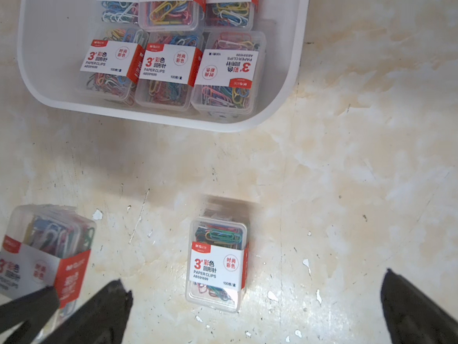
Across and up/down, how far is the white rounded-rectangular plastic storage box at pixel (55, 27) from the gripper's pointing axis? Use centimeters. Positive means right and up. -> -19.8, 6.9
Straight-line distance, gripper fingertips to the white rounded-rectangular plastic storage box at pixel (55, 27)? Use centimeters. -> 30.0
